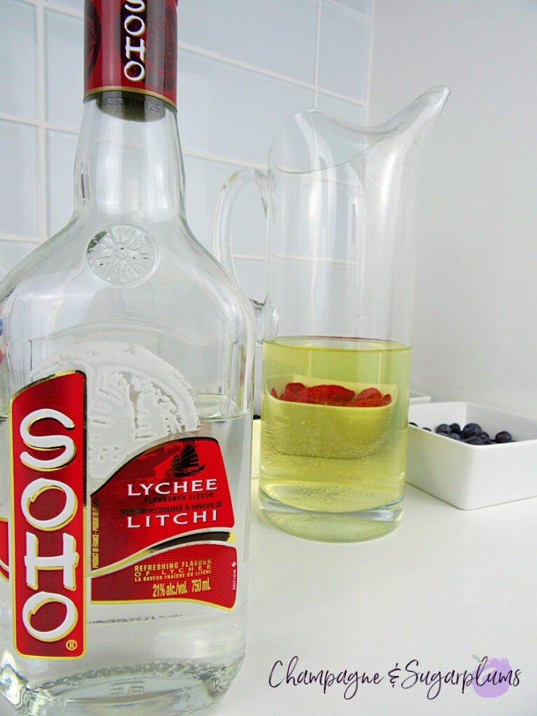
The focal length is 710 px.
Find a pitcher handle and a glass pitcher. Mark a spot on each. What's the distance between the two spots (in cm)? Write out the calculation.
Pitcher handle: pixel (226, 239), depth ≈ 42.6 cm
Glass pitcher: pixel (335, 320), depth ≈ 42.1 cm
Offset in the image plane ≈ 8.2 cm
Depth offset = 42.6 - 42.1 = 0.5 cm
Straight-line distance = sqrt(offset in the image plane^2 + depth offset^2) = sqrt(8.2^2 + 0.5^2) = 8.2 cm
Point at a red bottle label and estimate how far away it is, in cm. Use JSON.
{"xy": [48, 517], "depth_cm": 27.1}
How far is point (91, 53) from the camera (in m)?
0.27
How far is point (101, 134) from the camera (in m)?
0.29
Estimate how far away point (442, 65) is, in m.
0.63
